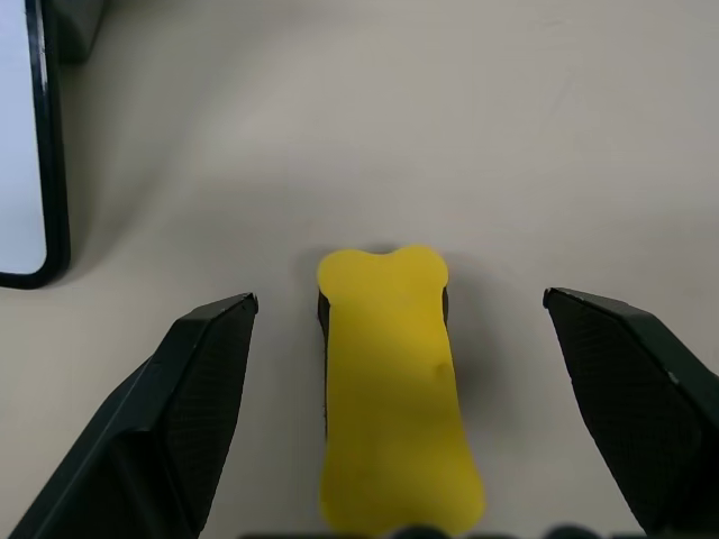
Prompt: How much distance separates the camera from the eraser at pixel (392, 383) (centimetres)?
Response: about 10.2 centimetres

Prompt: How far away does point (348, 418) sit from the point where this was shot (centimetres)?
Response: about 9.9 centimetres

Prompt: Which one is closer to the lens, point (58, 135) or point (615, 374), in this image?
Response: point (615, 374)

